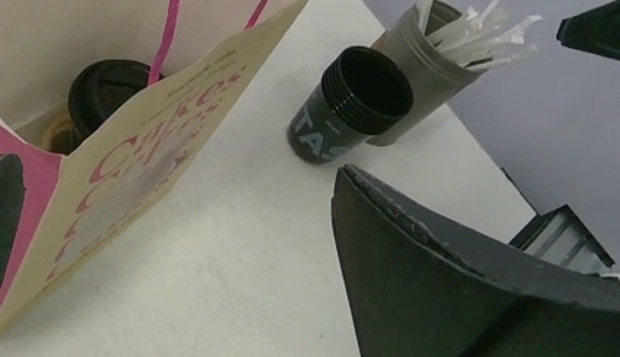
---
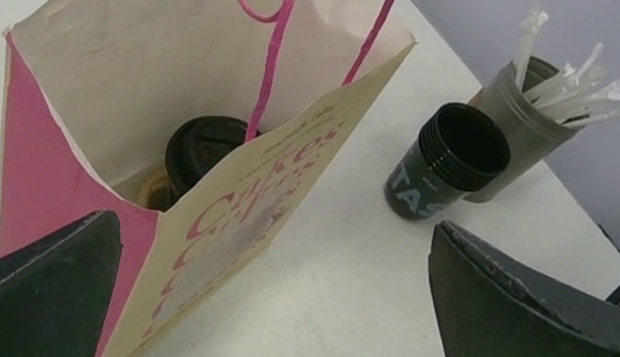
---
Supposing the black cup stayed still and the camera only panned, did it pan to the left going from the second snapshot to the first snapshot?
No.

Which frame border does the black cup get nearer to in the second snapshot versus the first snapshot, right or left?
Right.

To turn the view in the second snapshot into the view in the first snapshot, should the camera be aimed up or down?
Down.

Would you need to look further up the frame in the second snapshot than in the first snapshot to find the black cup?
No.

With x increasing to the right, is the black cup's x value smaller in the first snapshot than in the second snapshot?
Yes.

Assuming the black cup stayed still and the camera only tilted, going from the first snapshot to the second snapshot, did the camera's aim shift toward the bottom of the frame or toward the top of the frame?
Toward the top of the frame.

